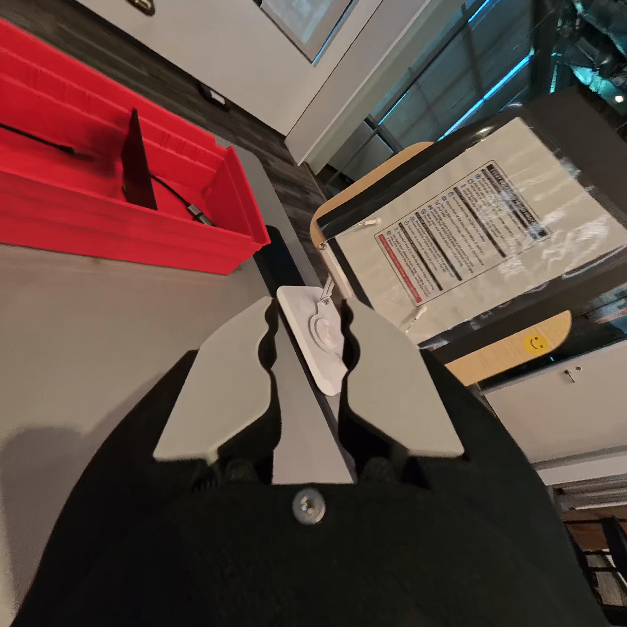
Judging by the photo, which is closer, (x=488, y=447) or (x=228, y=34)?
(x=488, y=447)

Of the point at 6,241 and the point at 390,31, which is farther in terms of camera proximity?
the point at 390,31

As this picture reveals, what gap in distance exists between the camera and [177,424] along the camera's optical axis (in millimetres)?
69

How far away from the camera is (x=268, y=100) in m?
2.861

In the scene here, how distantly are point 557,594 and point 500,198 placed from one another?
0.423 metres

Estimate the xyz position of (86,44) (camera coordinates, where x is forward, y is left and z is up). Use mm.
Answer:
(1700, 1403, 1662)

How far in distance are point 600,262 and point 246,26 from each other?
3162 millimetres

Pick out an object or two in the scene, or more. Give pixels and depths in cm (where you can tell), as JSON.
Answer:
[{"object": "stand", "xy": [330, 332], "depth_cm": 55.4}, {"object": "red bin", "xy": [128, 236], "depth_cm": 30.2}, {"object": "black divider", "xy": [137, 166], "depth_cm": 35.4}, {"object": "grey table", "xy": [93, 324], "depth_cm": 28.4}, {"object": "grey plug", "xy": [198, 213]}]

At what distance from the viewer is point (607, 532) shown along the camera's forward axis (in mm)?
1595

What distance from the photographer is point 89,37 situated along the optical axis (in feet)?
5.749

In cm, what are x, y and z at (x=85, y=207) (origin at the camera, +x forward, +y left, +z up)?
(25.2, 21.0, 9.8)

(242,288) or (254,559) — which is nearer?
(254,559)

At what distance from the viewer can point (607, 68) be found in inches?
109.41

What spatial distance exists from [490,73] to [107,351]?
580.5 cm

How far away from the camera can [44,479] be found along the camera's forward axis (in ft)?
0.686

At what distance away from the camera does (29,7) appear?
1528 millimetres

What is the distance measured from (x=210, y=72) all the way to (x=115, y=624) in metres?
3.358

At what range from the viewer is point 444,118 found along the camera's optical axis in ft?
14.424
